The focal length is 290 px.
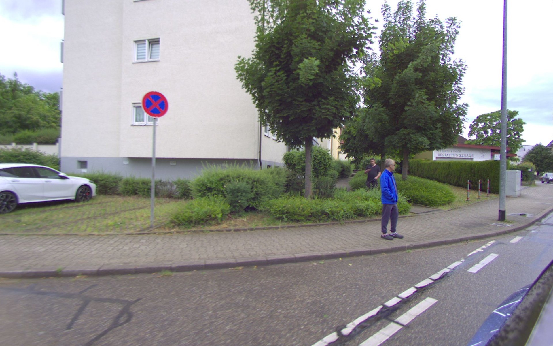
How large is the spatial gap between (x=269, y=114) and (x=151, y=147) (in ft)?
21.7

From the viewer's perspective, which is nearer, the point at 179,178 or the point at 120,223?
the point at 120,223

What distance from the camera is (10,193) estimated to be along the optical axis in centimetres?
881

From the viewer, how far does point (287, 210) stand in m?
7.22

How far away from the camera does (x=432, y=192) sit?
11.3 m

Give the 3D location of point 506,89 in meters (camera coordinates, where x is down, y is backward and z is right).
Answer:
(-2.31, -8.61, 7.04)

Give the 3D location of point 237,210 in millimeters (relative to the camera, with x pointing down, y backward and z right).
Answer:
(1061, -7669, -937)

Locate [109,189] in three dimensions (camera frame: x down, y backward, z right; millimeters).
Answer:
(850, -13147, -7489)

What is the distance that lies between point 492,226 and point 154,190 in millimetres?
11871

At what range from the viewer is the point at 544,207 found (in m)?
11.7

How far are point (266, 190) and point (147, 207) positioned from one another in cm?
424

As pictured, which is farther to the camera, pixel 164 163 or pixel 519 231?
pixel 164 163

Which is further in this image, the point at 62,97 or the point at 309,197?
the point at 62,97

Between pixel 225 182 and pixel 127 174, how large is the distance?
27.8 ft

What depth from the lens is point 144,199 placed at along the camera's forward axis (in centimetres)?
1204

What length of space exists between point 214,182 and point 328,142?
84.0 feet

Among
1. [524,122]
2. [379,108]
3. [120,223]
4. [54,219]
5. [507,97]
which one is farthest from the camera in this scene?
[524,122]

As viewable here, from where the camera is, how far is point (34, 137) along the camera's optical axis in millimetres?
22729

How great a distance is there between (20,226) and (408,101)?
13.5m

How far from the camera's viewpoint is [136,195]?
1259cm

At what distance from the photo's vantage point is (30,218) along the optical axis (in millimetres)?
7467

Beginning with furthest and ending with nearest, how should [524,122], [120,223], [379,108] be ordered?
[524,122] > [379,108] > [120,223]

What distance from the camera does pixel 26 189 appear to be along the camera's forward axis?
9.08 meters
